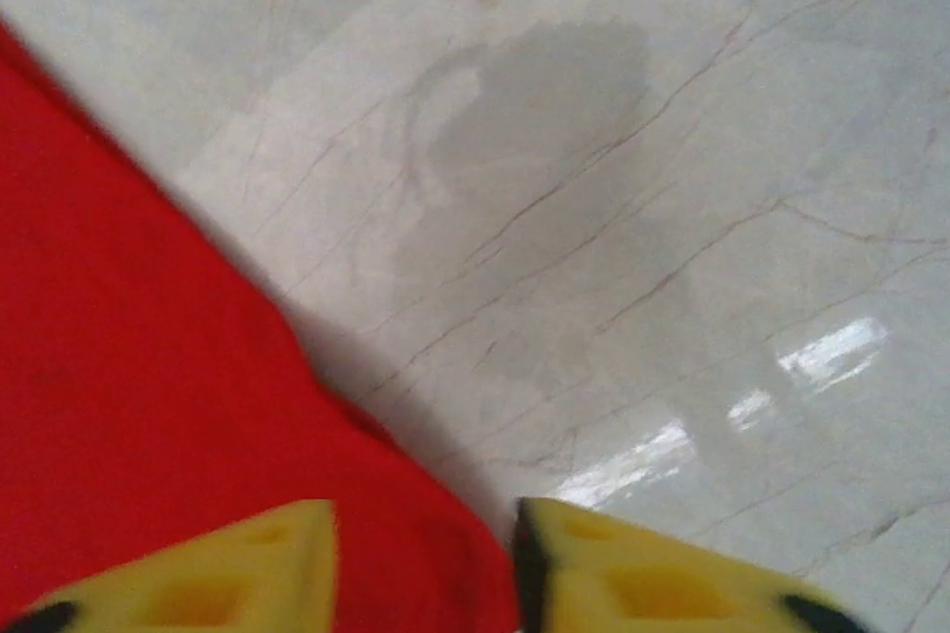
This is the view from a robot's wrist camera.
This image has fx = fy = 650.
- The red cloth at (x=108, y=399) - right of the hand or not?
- No.
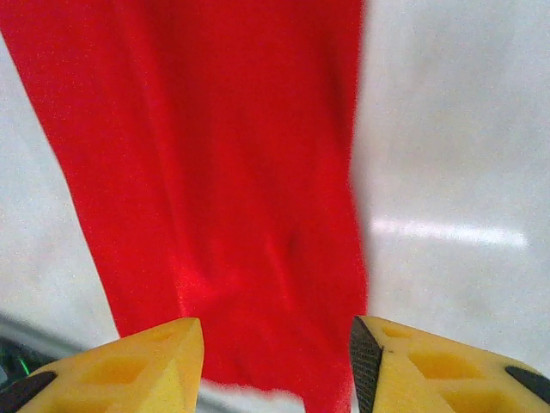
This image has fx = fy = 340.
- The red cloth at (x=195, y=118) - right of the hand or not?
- No.
